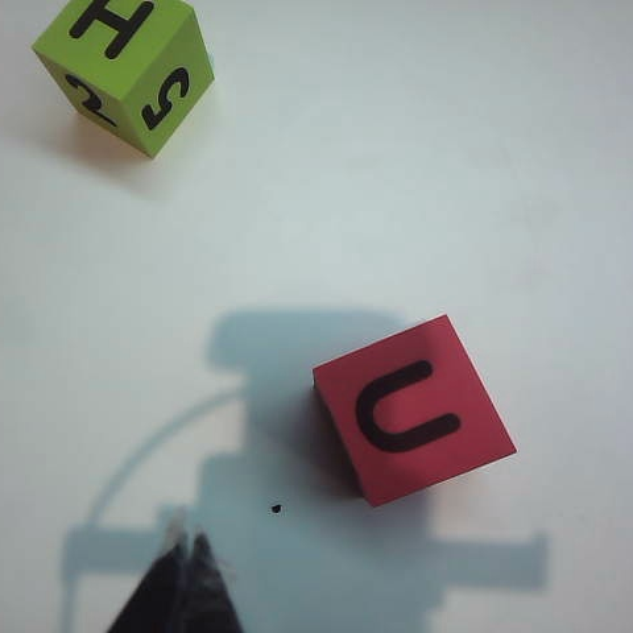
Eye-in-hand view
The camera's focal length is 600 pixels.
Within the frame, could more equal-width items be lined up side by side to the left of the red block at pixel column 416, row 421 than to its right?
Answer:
yes
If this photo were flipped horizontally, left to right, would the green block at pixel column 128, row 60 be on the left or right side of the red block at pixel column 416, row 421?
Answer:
right
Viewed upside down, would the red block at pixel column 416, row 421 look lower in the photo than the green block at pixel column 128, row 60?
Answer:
no
